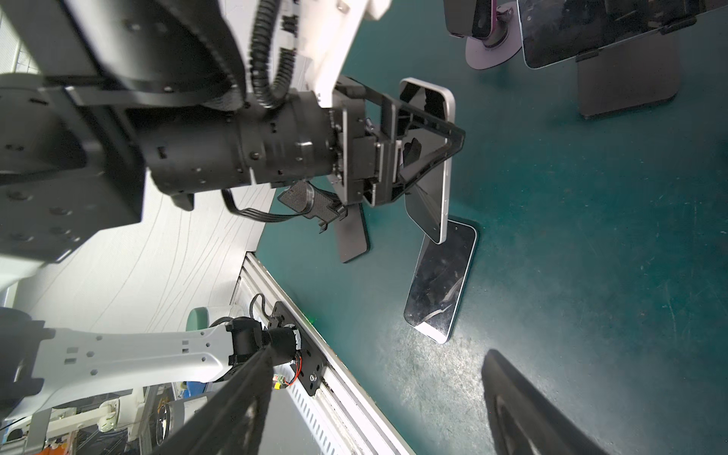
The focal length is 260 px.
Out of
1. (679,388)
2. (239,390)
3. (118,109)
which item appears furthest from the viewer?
(679,388)

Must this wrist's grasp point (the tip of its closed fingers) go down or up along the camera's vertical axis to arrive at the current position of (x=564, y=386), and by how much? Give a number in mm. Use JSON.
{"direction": "down", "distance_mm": 102}

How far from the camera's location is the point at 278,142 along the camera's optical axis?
0.517 ft

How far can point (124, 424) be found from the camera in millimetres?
1011

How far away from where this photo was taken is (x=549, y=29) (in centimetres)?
22.7

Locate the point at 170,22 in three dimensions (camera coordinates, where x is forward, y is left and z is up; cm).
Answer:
(10.1, 8.3, 7.3)

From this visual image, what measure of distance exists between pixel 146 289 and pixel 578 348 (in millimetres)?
812

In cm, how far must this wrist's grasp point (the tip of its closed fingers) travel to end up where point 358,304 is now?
34.8

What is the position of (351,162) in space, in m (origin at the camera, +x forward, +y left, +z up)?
(0.161, 0.016, 0.033)

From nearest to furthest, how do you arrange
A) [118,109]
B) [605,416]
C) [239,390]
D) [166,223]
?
[239,390], [118,109], [605,416], [166,223]

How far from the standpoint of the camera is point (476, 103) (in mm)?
355

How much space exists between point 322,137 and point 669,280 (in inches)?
11.94

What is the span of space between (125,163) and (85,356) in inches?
10.93

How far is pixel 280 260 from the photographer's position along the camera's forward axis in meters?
0.612

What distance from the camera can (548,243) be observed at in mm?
274

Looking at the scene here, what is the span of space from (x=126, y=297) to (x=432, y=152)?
2.448 feet

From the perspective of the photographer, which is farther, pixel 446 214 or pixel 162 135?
pixel 446 214

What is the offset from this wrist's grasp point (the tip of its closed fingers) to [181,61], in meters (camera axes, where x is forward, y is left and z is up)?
(0.016, 0.084, 0.114)

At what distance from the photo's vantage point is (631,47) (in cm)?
25.1

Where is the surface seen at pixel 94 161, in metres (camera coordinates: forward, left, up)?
(0.118, 0.131, 0.025)

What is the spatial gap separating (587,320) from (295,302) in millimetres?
489

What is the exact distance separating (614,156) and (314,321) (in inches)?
19.50

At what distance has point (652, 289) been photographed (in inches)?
8.68

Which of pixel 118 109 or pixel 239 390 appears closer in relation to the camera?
pixel 239 390

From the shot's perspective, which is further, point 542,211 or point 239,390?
point 542,211

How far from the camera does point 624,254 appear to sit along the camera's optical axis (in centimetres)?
23.5

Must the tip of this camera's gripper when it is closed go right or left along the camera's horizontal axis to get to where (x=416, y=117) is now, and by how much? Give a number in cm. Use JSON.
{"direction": "right", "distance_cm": 2.6}
